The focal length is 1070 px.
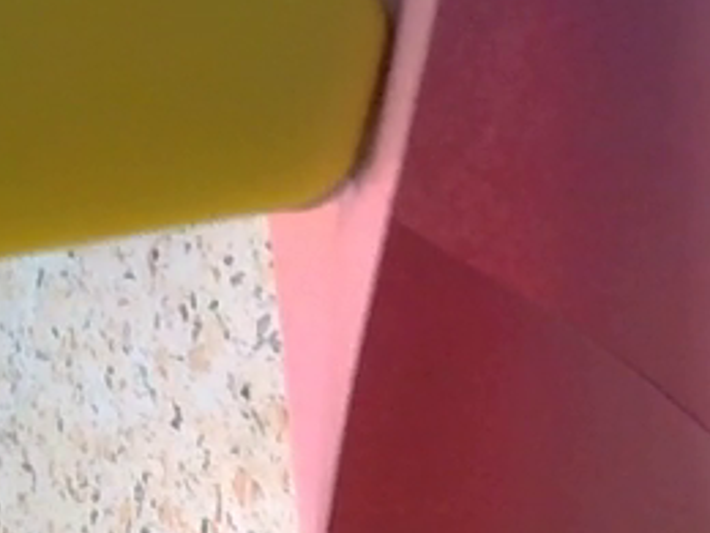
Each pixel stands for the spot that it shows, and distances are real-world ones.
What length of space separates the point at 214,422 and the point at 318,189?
3.19 inches

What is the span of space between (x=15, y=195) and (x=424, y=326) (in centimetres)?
5.2

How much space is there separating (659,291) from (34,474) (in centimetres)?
14.8

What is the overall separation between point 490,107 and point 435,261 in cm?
1.5

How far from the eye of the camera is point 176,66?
6.5cm

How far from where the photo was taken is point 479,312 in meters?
0.102

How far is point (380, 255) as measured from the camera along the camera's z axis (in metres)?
0.107

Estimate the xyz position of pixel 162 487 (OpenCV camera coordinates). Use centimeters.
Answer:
(-3.0, 3.4, 16.1)

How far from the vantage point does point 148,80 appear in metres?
0.064

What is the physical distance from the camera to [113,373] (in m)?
0.175

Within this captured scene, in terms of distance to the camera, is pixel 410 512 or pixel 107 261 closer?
pixel 410 512

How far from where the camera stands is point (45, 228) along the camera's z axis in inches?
2.50

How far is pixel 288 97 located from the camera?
0.071 meters

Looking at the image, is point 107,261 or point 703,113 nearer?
point 703,113

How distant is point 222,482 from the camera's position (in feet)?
0.482

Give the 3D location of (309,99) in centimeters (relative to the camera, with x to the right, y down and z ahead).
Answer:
(-0.3, -1.1, 7.2)

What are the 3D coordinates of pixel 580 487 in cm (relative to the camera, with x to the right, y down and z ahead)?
(2.0, 2.0, 9.4)

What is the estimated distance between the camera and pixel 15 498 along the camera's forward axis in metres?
0.212
